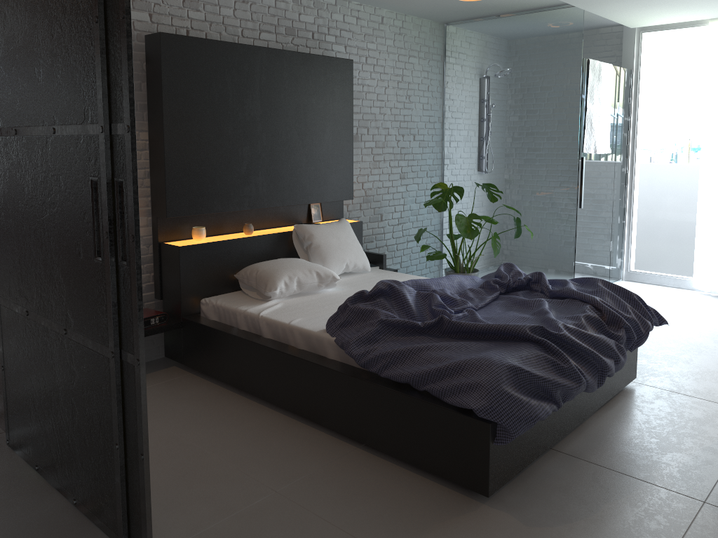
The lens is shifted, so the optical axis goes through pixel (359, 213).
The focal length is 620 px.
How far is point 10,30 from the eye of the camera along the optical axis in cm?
240

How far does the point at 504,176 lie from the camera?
19.0 feet

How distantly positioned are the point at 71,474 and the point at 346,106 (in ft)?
10.7

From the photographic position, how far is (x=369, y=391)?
9.08ft

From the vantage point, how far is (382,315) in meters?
2.99

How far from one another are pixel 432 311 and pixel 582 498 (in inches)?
41.7

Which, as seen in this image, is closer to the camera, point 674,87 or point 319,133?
point 319,133

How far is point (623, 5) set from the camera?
16.1 ft

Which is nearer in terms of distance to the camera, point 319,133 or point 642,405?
point 642,405

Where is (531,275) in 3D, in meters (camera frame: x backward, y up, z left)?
(-3.61, -0.36, -1.01)

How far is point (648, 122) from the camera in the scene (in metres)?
6.07

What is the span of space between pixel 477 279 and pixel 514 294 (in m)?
0.32

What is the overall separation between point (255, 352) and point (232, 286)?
834 mm

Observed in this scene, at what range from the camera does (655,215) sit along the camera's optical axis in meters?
6.10

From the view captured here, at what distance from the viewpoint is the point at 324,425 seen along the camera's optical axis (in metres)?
2.99

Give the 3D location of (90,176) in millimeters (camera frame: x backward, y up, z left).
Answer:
(-2048, 124, 889)

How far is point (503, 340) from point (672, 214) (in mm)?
4052

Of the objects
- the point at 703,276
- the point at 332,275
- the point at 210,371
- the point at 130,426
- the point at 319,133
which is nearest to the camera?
the point at 130,426

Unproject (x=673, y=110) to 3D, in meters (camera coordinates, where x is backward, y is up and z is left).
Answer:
(-5.91, 0.99, -3.00)

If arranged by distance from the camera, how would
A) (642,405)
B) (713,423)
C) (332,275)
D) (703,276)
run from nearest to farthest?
1. (713,423)
2. (642,405)
3. (332,275)
4. (703,276)

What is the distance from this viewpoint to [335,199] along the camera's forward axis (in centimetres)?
486

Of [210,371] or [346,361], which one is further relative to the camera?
[210,371]

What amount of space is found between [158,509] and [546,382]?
160 cm
